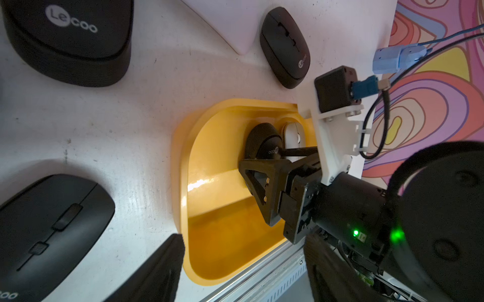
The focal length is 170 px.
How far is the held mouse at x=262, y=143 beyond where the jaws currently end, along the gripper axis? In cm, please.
13.2
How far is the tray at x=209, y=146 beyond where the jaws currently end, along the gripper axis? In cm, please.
11.4
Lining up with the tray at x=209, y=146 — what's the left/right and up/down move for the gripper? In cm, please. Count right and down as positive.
[-3.8, -0.1]
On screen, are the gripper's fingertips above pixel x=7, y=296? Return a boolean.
True
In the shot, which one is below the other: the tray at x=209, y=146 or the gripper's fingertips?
The gripper's fingertips
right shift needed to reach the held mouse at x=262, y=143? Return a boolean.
True
